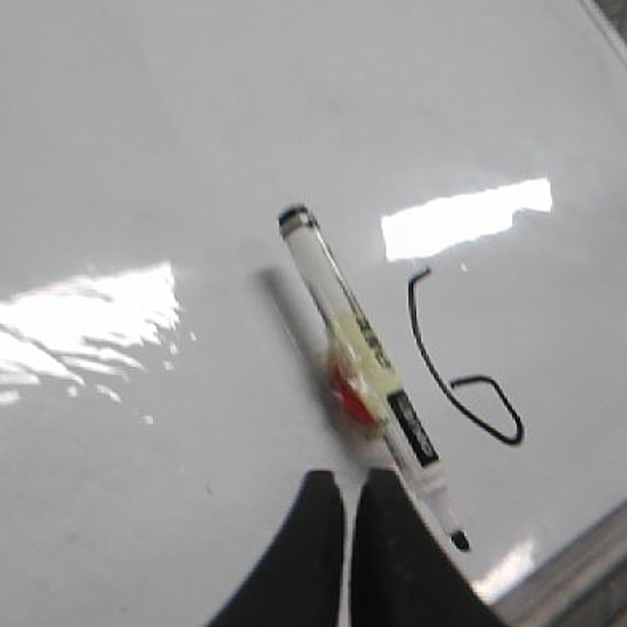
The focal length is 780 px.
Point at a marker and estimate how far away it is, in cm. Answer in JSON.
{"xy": [361, 370], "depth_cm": 28.4}
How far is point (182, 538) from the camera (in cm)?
24.6
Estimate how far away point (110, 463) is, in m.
0.25
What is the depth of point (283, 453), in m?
0.28
